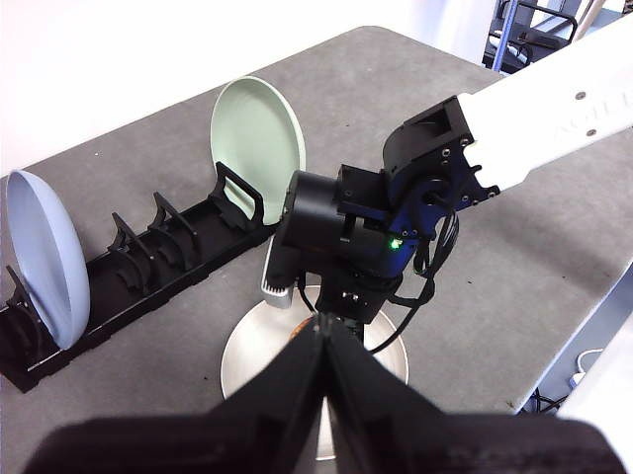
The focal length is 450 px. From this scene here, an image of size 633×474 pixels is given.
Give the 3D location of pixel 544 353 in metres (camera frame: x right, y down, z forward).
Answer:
(0.256, 0.134, 0.524)

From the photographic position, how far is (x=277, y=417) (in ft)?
0.25

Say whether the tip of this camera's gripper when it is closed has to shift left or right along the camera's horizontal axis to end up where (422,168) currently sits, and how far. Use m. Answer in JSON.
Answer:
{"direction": "right", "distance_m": 0.064}

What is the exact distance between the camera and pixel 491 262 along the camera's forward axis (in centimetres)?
61.7

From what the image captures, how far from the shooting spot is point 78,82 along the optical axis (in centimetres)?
74.9

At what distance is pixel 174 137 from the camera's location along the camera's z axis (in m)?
0.81

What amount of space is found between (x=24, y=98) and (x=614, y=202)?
0.93 meters

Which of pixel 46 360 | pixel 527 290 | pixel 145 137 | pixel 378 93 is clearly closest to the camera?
pixel 46 360

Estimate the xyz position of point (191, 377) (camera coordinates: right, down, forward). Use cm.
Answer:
(-14.9, 15.8, 50.6)

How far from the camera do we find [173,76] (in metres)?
0.86

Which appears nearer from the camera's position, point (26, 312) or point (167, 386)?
point (167, 386)

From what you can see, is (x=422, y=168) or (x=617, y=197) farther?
(x=617, y=197)

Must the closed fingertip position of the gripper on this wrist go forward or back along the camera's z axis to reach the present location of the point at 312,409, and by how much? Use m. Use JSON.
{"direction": "back", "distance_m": 0.025}

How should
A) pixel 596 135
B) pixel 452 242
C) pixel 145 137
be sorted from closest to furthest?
pixel 596 135
pixel 452 242
pixel 145 137

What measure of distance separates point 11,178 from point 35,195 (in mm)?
80

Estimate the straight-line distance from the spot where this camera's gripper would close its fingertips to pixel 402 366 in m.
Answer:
0.40

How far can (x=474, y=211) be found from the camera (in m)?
0.68

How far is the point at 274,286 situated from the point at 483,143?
20.9 centimetres

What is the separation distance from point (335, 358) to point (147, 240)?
58.2 centimetres

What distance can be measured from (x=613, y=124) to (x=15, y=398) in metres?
0.61

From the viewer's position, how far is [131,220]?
675mm

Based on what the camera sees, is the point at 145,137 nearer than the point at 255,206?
No

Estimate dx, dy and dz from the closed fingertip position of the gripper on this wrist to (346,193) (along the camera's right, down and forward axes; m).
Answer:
(0.016, -0.062, 0.205)

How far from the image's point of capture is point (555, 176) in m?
0.74

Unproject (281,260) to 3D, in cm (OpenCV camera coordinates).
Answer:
(-3.5, 1.9, 37.1)

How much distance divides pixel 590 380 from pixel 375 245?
1.121 ft

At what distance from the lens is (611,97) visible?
26.3cm
